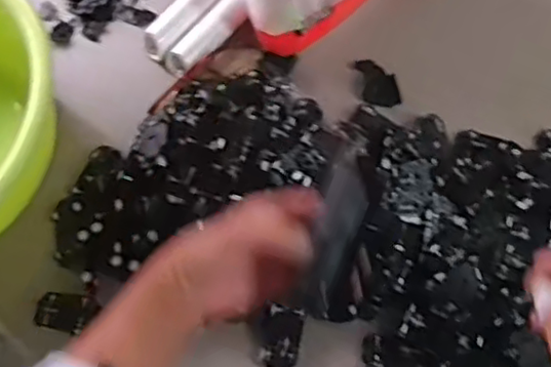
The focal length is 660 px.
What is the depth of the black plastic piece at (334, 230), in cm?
49.1
